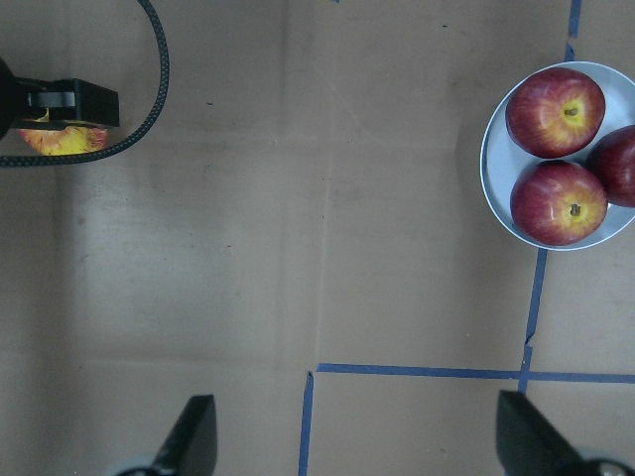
Operator question: is the apple near (554, 113) to the gripper's left in this view?
Answer: No.
Distance from the jaw tips to the apple near (554, 113) along the approach axis? A rough figure will do. Don't use digits.
Answer: Twenty-four centimetres.
Does the plate near (503, 159) lie on the left-hand or right-hand side of the gripper?
Answer: Right.
Is the plate near (503, 159) still farther away than 50 centimetres along the line the tool tip is pointing?
Answer: No.
